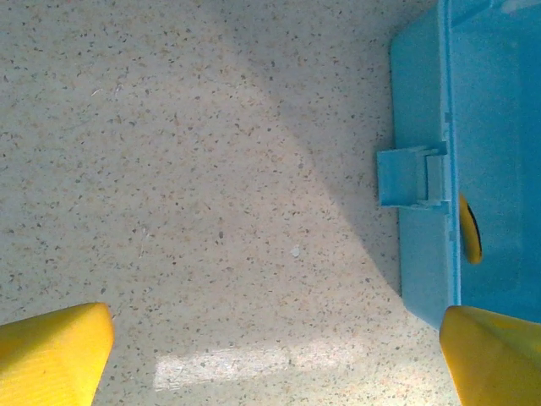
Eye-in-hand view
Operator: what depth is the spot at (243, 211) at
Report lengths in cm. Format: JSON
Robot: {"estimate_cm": 26.2}
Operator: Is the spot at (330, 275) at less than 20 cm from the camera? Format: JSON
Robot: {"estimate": false}
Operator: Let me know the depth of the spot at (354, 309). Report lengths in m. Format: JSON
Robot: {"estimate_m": 0.290}
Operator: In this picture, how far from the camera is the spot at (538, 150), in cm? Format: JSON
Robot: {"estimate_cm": 30.4}
